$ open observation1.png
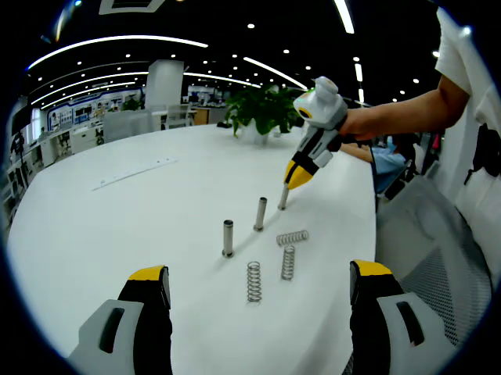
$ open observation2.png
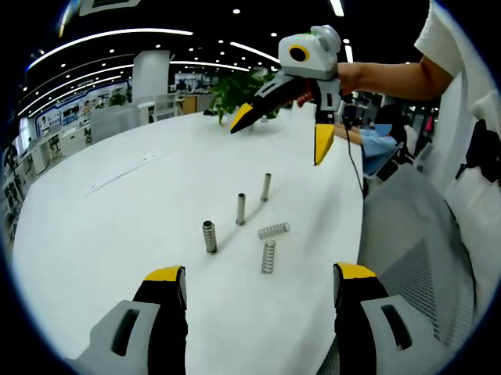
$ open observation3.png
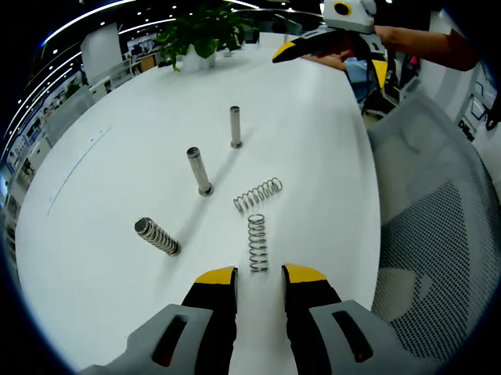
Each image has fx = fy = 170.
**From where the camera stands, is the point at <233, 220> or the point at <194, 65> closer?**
the point at <233, 220>

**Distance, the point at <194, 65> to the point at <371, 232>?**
28.4 inches

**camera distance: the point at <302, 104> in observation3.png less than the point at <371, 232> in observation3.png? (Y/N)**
N

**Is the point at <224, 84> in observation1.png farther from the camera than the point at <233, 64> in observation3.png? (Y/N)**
Y

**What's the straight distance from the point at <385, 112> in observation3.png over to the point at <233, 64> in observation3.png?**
97.5 inches

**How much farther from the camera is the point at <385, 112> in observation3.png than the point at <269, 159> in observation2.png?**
49.1 inches

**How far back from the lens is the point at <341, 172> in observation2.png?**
20.0 inches

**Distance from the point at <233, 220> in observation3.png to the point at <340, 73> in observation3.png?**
34.4 inches

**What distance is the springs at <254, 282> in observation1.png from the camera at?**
7.2 inches

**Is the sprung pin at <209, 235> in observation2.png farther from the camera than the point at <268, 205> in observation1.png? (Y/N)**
N

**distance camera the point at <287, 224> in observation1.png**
11.5 inches

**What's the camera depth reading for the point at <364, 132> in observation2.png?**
37.9 inches

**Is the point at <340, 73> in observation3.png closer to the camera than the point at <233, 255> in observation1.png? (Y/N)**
N

